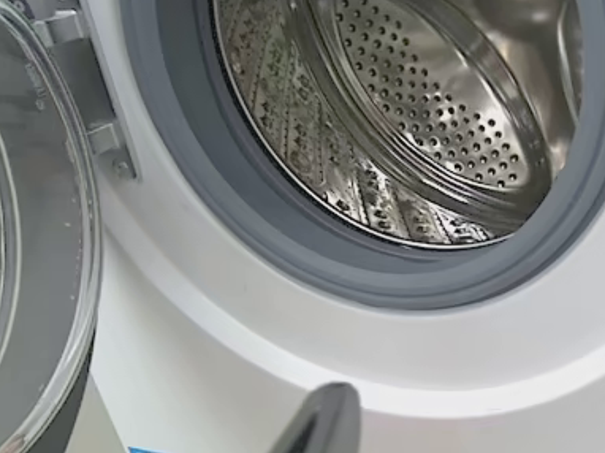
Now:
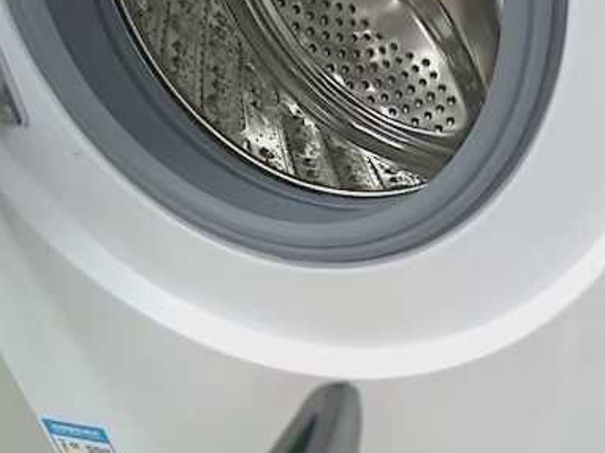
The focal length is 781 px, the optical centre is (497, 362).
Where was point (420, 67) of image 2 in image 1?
[486, 126]
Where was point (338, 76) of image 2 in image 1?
[408, 134]
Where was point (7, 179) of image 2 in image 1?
[120, 227]
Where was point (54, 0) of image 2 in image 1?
[174, 70]
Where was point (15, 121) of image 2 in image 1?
[130, 175]
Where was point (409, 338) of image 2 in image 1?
[480, 381]
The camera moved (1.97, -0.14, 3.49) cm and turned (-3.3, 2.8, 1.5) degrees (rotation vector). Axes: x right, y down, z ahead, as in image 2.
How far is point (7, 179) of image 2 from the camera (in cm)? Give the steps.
Match in image 1: (120, 227)
Lens distortion: small
Corrected for the turn = (120, 227) rotated by (3.3, -2.8, -1.5) degrees = (63, 187)
Parallax in x = 63 - 7 = 56 px
Pixels from centre = 63 - 497 = -434 px
Depth = (focal length × move right - pixels from centre × move ahead) / parallax = (781 × 1.97 - (-434) × 3.49) / 56 = (1538.57 - (-1514.66)) / 56 = 3053.23 / 56 = 54.5 cm
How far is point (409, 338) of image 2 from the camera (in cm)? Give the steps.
Match in image 1: (480, 381)
Lens distortion: small
Corrected for the turn = (480, 381) rotated by (3.3, -2.8, -1.5) degrees = (442, 337)
Parallax in x = 442 - 409 = 33 px
Pixels from centre = 442 - 497 = -55 px
Depth = (focal length × move right - pixels from centre × move ahead) / parallax = (781 × 1.97 - (-55) × 3.49) / 33 = (1538.57 - (-191.95)) / 33 = 1730.52 / 33 = 52.4 cm
